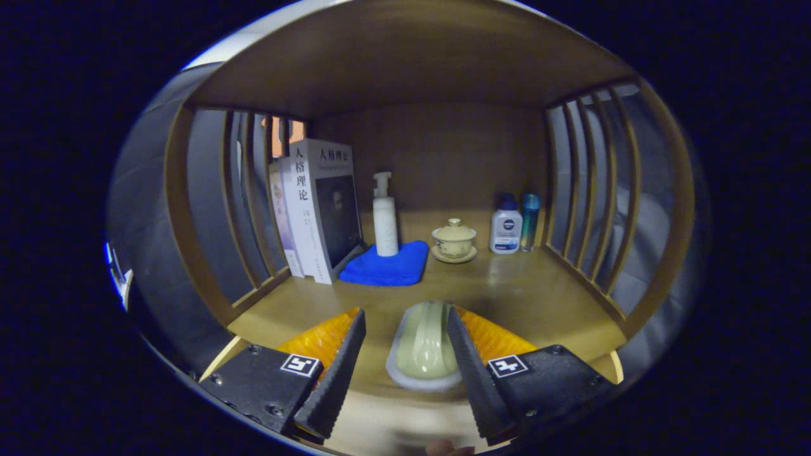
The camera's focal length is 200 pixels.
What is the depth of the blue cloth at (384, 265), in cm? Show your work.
Actual size ≈ 14.0 cm
Edge pixels: (344, 269), (425, 262)
Size in pixels = √((425 − 344)² + (269 − 262)²) = 81 px
Depth = focal length × actual size / size in pixels = 200 × 14.0 / 81 = 34.6 cm
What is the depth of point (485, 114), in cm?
33.3
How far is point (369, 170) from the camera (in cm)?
40.8
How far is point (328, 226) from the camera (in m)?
0.315
